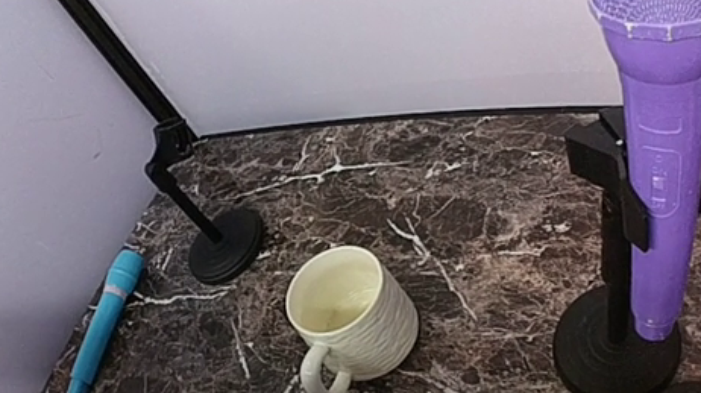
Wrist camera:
First claim: the white mug is closer to the camera than the blue microphone at (129, 263). Second claim: the blue microphone at (129, 263) is closer to the camera than the white mug. Which should be accepted, the second claim or the first claim?
1. the first claim 2. the second claim
-> 1
The gripper is over the blue microphone at (129, 263) and must go to the purple microphone at (659, 5). Which way across the image should it move, right or left?
1. left 2. right
-> 2
Hit the stand at (226, 246) sideways toward the nearest side edge of the frame. Which way is that, left or right?
1. right 2. left
-> 2
An instruction says 'move ___ from the white mug to reach the purple microphone at (659, 5)' in the camera's view. Which word would make it wrong, left or right?
1. left 2. right
-> 1
Would pushing the blue microphone at (129, 263) away from the white mug send it rightward in this image?
1. yes 2. no
-> 2
For the white mug and the blue microphone at (129, 263) to be equally far from the camera by moving only the white mug, should the white mug go toward the camera or away from the camera?
1. toward the camera 2. away from the camera
-> 2
